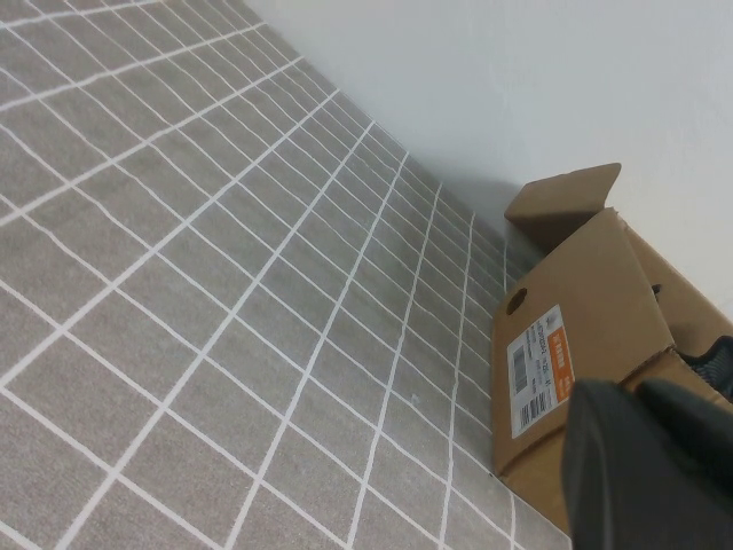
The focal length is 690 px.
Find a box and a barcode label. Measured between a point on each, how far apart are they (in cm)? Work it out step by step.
Box: pixel (601, 309), depth ≈ 43.5 cm
Barcode label: pixel (535, 407), depth ≈ 41.6 cm
Offset across the image ≈ 7.4 cm
Depth offset = 43.5 - 41.6 = 1.9 cm
Distance = sqrt(offset across the image^2 + depth offset^2) = sqrt(7.4^2 + 1.9^2) = 7.6 cm
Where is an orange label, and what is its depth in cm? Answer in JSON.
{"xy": [561, 358], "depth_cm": 43.1}
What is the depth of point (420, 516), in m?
0.340
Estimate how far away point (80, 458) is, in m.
0.238
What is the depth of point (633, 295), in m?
0.417
